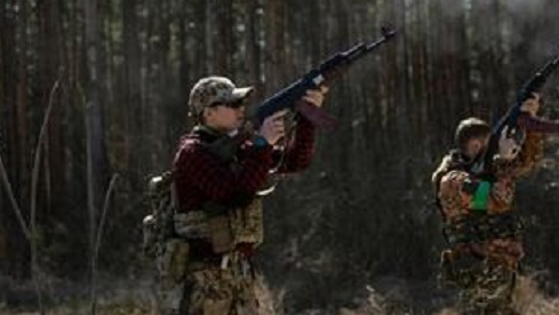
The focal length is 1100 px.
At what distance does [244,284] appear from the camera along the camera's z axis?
6530 millimetres

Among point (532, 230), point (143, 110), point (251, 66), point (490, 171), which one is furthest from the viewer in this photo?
point (143, 110)

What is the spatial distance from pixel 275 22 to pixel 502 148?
832 inches

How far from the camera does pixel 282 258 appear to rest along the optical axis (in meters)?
28.3

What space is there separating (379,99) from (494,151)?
24.3m

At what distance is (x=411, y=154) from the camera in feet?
95.6

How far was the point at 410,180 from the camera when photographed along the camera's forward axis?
28.5m

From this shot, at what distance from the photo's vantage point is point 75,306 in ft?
81.9

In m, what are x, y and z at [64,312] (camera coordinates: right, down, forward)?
(-4.67, 3.38, 23.72)

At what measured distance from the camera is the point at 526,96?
340 inches

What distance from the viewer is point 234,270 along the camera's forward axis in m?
6.49

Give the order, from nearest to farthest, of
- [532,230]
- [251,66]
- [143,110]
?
[532,230], [251,66], [143,110]

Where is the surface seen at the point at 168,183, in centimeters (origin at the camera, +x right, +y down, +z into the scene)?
(-67, 16, 669)

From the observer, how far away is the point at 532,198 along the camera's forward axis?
84.2 ft

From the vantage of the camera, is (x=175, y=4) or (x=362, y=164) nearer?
(x=362, y=164)

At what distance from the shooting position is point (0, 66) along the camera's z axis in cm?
3103

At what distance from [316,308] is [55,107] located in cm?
1132

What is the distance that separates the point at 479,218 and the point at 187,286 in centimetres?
301

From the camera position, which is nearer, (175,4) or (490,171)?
(490,171)

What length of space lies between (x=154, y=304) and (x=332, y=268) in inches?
212

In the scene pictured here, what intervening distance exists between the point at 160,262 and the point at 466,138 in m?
3.17

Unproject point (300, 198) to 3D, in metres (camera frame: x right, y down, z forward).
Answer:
(0.57, 1.09, 29.42)

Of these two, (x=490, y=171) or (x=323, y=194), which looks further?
(x=323, y=194)
